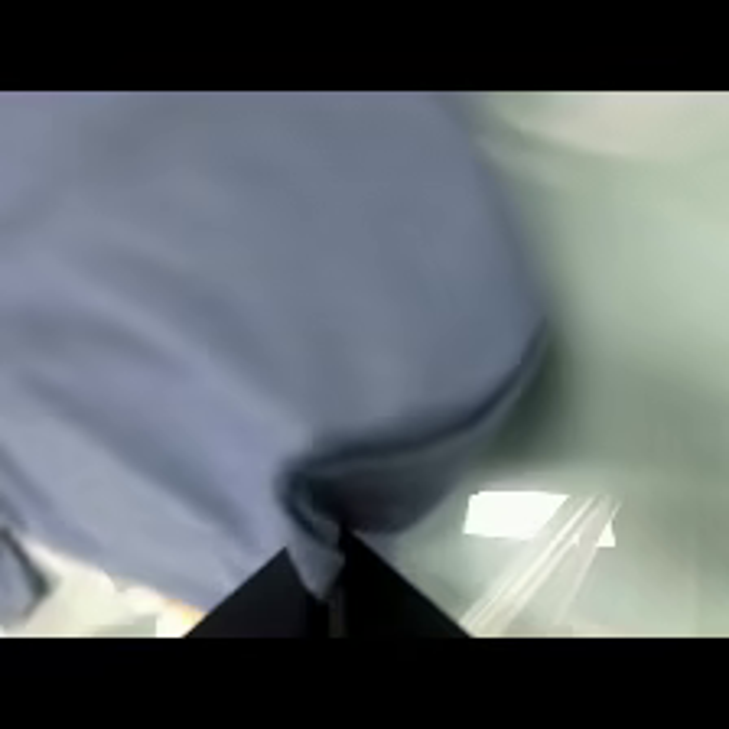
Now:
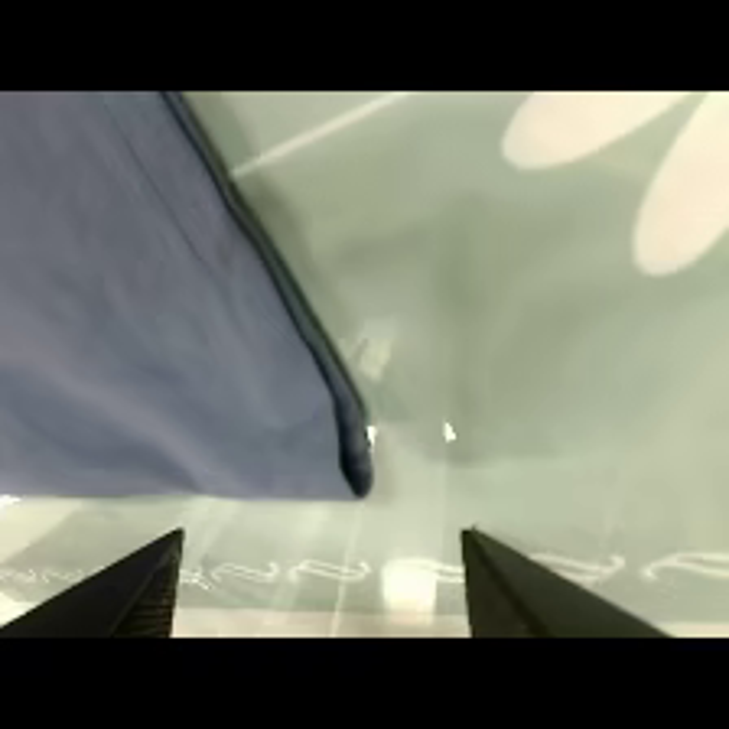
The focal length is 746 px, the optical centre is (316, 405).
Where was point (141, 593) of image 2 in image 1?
on the gripper
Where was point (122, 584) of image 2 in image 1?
on the gripper
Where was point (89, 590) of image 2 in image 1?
on the gripper
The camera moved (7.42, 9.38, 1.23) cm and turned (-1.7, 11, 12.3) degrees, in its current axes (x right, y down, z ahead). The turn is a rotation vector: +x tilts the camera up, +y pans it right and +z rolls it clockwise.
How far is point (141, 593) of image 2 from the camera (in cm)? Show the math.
Match in image 1: it moves with the camera, so can't triangulate
Depth ≈ 15.8 cm
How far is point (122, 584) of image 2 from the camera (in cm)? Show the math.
Match in image 1: it moves with the camera, so can't triangulate
Depth ≈ 15.5 cm
